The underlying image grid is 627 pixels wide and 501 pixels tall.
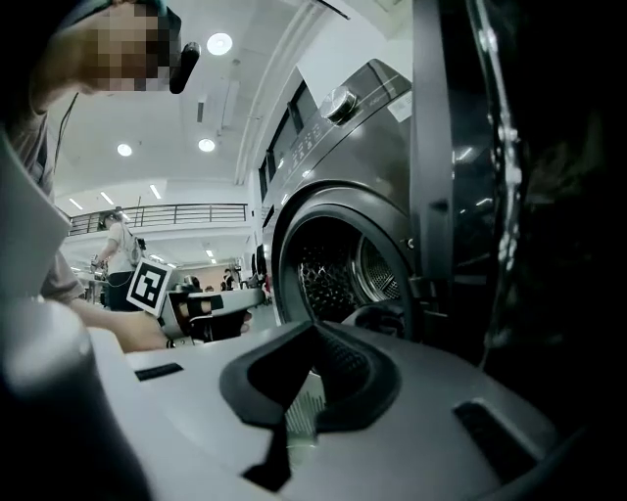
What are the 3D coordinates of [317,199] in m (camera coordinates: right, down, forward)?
(0.008, -0.096, 0.278)

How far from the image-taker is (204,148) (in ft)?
11.871

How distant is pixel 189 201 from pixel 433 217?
6425 millimetres

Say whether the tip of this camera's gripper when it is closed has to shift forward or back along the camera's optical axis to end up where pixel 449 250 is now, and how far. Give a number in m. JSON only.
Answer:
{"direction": "back", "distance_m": 0.044}

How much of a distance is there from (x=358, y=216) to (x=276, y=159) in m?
4.565

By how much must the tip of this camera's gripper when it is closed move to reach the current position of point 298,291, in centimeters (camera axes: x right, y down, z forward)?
(-4.3, 8.6, 35.7)

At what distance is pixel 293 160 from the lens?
0.997ft

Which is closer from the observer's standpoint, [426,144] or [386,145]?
[426,144]

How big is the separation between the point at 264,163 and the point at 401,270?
18.913 ft

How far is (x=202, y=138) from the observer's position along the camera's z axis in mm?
3314

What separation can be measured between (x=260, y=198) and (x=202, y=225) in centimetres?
222.6

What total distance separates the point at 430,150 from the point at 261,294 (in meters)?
0.226

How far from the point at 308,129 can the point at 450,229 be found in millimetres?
318

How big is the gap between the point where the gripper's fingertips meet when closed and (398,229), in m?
0.137

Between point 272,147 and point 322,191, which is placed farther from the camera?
point 272,147

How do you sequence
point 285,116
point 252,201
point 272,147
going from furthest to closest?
point 252,201, point 272,147, point 285,116

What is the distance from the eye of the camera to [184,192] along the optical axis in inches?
165.86

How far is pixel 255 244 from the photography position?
4.591 meters

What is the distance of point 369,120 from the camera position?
15.2 cm

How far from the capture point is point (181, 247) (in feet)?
14.438

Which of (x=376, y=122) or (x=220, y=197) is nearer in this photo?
(x=376, y=122)

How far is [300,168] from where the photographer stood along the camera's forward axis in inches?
11.12

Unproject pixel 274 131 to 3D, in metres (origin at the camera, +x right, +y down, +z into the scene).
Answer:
(-1.128, -3.393, 3.547)

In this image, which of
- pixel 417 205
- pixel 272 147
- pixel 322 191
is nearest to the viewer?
pixel 417 205

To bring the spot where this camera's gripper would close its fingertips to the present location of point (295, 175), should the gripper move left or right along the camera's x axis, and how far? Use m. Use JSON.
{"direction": "left", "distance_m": 0.033}

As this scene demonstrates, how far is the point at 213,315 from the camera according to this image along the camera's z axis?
0.512ft

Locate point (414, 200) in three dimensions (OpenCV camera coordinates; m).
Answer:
(0.068, -0.032, 0.085)
